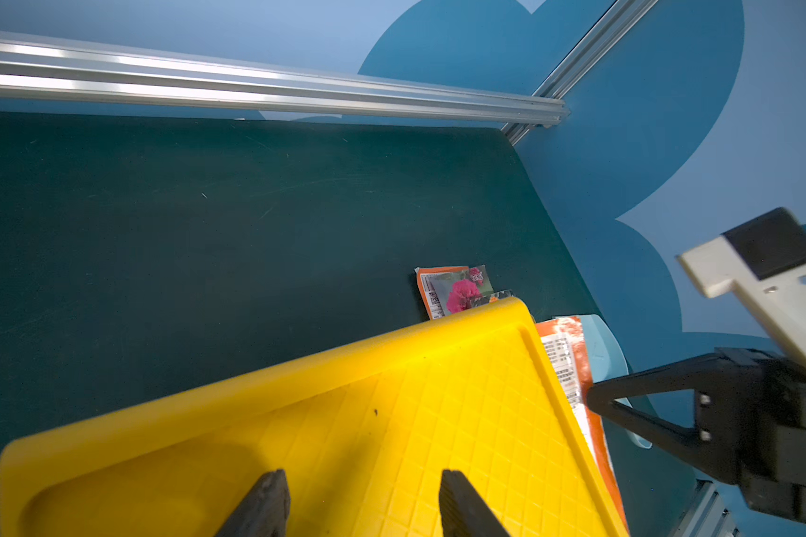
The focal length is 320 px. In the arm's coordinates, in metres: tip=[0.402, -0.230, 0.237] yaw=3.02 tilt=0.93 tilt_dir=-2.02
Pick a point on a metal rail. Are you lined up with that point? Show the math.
Metal rail: at (76, 75)
Where the gripper would land, going straight down: (338, 458)
Error right in the image ~ -0.195 m
Error up in the image ~ 0.272 m
Image right, in the arm's axes = (cos(yaw), sin(yaw)) = (cos(3.02), sin(3.02)) = (-0.993, 0.121)
Image up, in the arm's axes = (-sin(yaw), cos(yaw)) = (-0.121, -0.993)
Move = error right * image right + error up * image up = -0.195 * (-0.993, 0.121) + 0.272 * (-0.121, -0.993) = (0.161, -0.294) m
Target = tip + move = (0.402, -0.230) + (0.161, -0.294) = (0.563, -0.524) m
Length of the move = sqrt(0.161**2 + (-0.294)**2) = 0.335 m
Lined up (within 0.02 m)? 0.335 >= 0.02, so no
